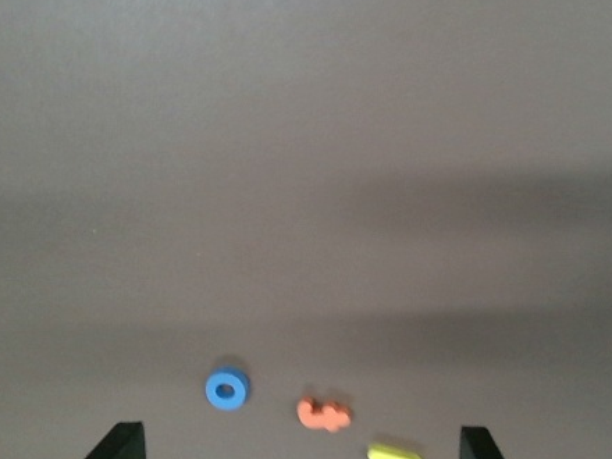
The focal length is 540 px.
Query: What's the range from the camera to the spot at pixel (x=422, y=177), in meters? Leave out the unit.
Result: 0.282
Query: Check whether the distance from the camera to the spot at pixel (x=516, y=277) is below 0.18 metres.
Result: nope
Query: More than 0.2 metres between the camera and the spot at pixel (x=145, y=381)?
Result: yep
